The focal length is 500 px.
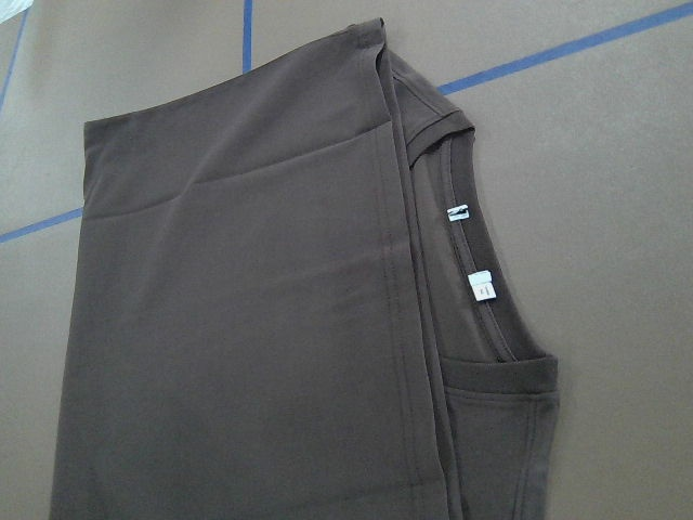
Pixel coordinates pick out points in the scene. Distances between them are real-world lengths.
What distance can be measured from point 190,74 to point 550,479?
0.482 metres

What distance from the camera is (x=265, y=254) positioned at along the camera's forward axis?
0.392m

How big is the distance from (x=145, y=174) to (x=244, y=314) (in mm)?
203

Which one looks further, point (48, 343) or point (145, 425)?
point (48, 343)

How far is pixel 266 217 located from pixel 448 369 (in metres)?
0.192

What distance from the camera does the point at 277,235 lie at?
0.394m

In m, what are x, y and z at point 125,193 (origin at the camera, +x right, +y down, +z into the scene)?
(-0.218, -0.064, 0.490)

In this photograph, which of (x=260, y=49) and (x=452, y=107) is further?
(x=260, y=49)

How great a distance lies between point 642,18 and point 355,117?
209 mm

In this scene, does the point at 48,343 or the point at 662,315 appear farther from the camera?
the point at 48,343

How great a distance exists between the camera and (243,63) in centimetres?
48.9

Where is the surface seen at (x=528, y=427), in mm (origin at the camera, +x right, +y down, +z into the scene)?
(99, 93, 274)

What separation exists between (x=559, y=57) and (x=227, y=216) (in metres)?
0.279

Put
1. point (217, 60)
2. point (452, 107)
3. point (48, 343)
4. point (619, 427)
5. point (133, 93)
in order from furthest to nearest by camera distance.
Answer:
point (133, 93) > point (217, 60) > point (48, 343) > point (452, 107) > point (619, 427)

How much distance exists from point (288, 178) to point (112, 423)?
0.240 metres

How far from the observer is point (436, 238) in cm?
33.7

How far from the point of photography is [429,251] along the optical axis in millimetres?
336

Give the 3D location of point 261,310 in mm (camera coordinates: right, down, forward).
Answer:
(-65, 39, 375)

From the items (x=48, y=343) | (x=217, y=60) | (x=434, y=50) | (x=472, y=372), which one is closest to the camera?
(x=472, y=372)

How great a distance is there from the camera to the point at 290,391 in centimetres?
34.1

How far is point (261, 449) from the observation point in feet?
1.101

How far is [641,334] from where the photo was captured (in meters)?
0.269

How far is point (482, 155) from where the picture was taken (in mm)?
346
